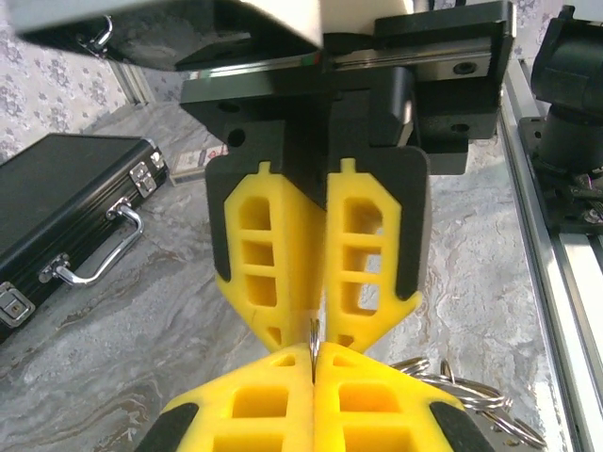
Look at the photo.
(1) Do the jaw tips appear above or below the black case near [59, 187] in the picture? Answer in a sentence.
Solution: In the picture, the jaw tips are below the black case near [59, 187].
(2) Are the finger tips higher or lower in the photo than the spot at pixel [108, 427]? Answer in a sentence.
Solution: The finger tips are higher in the photo.
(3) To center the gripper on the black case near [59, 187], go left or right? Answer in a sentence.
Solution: To line up with the black case, the gripper must shift left.
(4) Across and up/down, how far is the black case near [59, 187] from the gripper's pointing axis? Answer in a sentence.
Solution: The in-plane displacement from the gripper axis to the black case near [59, 187] amounts to 0.283 metres to the left and 0.067 metres down.
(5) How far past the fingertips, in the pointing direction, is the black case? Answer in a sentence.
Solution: Counting only the direction the gripper points, the black case is ahead of the jaw tips by 0.320 metres.
